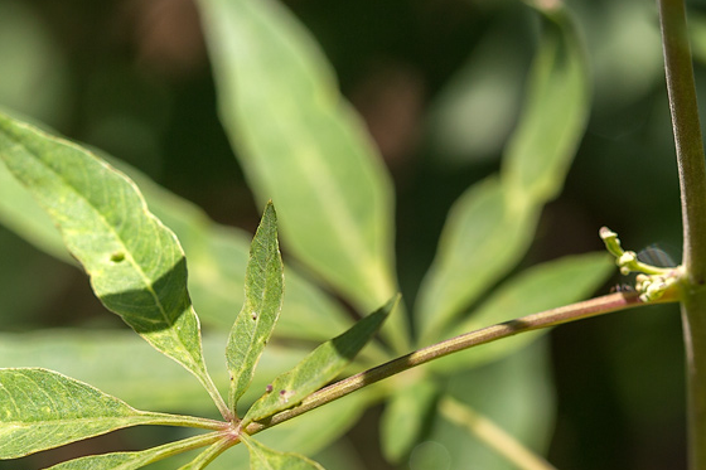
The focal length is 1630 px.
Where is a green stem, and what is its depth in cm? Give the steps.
Position in the image: (453, 348)
Edges: (246, 430), (634, 294)
Apparent size = sqrt((634 - 246)**2 + (430 - 294)**2) = 411 px
True size ~ 5.2 cm
Distance = focal length * true size / apparent size = 1630 * 5.2 / 411 = 20.6 cm
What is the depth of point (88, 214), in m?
0.214
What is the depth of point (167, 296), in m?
0.212
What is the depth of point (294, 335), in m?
0.277
